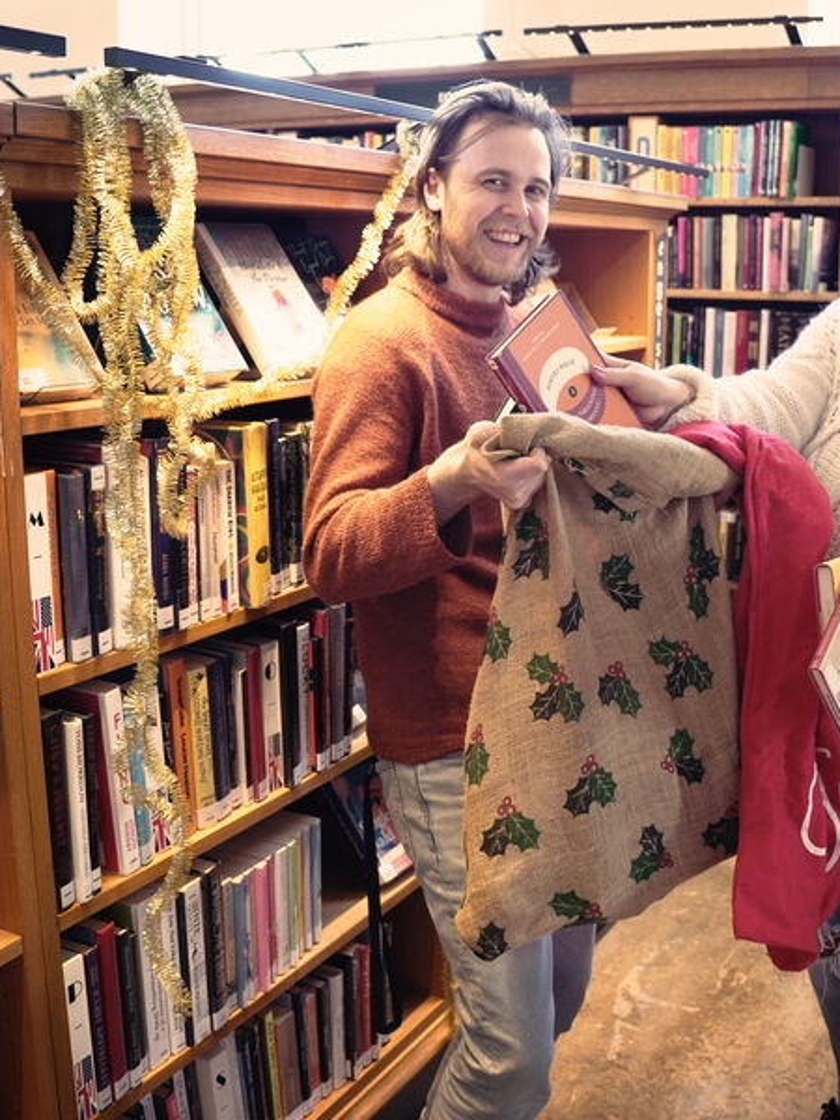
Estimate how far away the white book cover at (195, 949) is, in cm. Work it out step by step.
Edges: (189, 879), (199, 1042)
Physical size ≈ 22.2 cm
Apparent size = √((199 - 189)² + (1042 - 879)²) = 163 px
Focal length ≈ 1330 px
Depth = focal length × physical size / apparent size = 1330 × 22.2 / 163 = 181.1 cm
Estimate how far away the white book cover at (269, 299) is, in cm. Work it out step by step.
Edges: (219, 221), (304, 368)
Physical size ≈ 23.5 cm
Apparent size = √((304 - 219)² + (368 - 221)²) = 170 px
Depth = focal length × physical size / apparent size = 1330 × 23.5 / 170 = 183.9 cm
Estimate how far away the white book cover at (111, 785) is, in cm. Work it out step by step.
Edges: (89, 682), (136, 870)
Physical size ≈ 23.3 cm
Apparent size = √((136 - 89)² + (870 - 682)²) = 194 px
Depth = focal length × physical size / apparent size = 1330 × 23.3 / 194 = 159.7 cm
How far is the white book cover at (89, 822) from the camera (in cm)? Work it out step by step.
Edges: (77, 714), (88, 900)
Physical size ≈ 21.8 cm
Apparent size = √((88 - 77)² + (900 - 714)²) = 186 px
Depth = focal length × physical size / apparent size = 1330 × 21.8 / 186 = 155.9 cm
